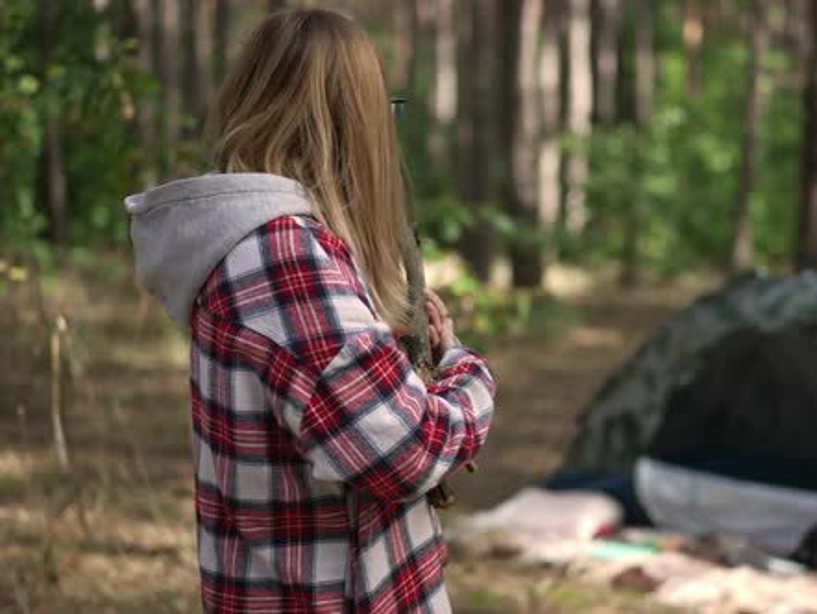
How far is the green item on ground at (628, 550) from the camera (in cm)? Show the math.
Endpoints: (589, 549), (658, 550)
True span: about 30.7 cm
Apparent span = sqrt((658 - 589)^2 + (550 - 549)^2) = 69 px
Focal length: about 1250 px
Depth = focal length * true span / apparent span = 1250 * 30.7 / 69 = 556.2 cm
